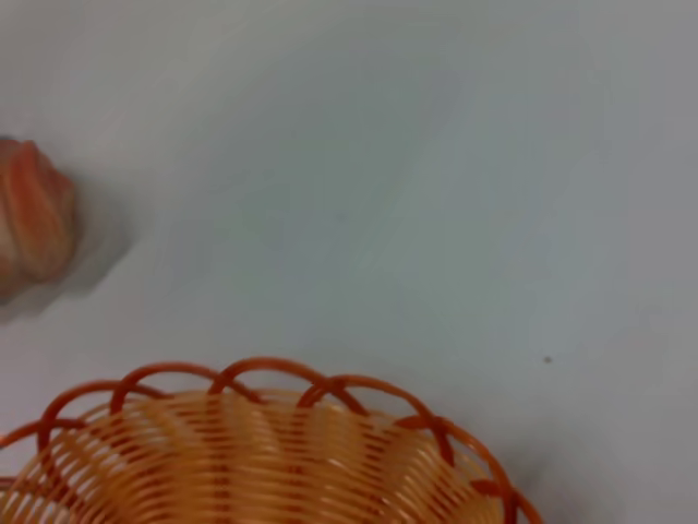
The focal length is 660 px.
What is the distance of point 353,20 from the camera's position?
11.66 inches

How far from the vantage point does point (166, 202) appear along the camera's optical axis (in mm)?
274

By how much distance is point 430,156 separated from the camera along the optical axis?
0.261m

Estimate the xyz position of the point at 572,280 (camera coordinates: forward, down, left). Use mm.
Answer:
(230, 6, -75)

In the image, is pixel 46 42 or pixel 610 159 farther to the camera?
pixel 46 42

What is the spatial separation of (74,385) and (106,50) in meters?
0.162

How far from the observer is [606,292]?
227 millimetres

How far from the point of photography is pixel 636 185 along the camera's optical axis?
240 mm

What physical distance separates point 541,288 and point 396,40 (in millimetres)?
128

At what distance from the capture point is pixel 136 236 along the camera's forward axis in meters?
0.270

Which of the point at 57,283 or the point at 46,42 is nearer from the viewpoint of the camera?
the point at 57,283

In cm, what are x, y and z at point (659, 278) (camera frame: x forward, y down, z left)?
(22.5, 0.5, -10.2)

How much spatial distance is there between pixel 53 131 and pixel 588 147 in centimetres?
23.0

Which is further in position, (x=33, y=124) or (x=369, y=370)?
(x=33, y=124)

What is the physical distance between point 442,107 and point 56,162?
0.557 ft

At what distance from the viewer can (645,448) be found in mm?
205

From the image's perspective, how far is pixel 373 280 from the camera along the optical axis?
0.244m

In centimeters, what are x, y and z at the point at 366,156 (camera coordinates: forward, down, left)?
(26.6, -4.3, -0.4)

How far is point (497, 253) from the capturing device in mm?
239

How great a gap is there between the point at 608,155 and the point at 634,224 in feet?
0.096

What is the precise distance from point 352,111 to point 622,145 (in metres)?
0.106
